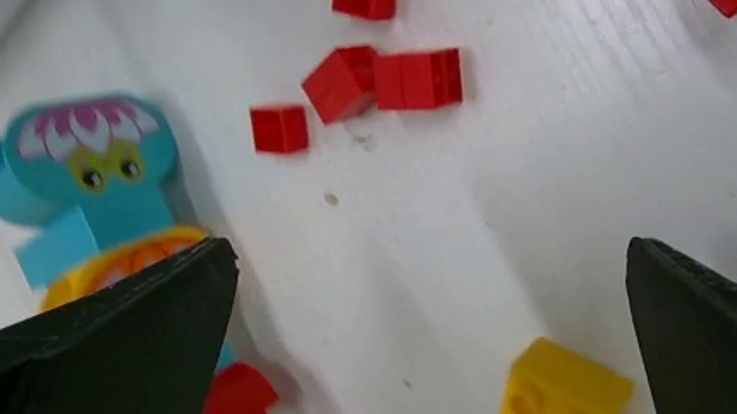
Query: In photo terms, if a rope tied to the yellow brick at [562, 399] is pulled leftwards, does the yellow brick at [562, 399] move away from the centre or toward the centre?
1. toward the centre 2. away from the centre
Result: 1
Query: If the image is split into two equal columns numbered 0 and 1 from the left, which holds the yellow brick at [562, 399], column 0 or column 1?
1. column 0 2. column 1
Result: 2
